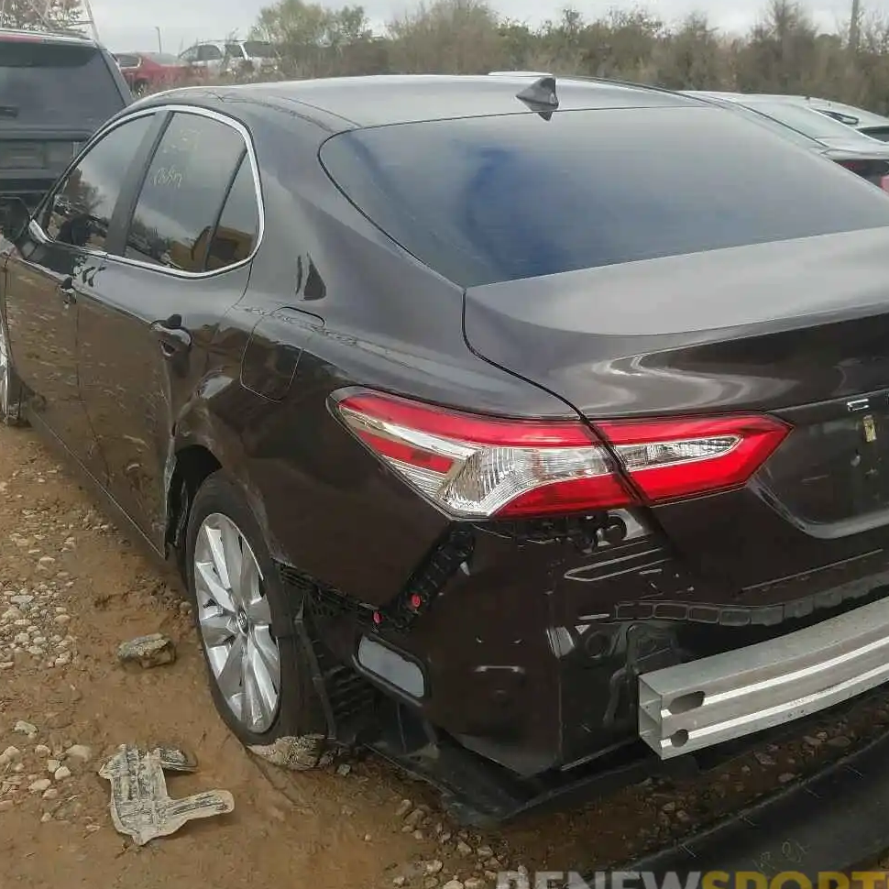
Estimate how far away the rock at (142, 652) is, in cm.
346.1
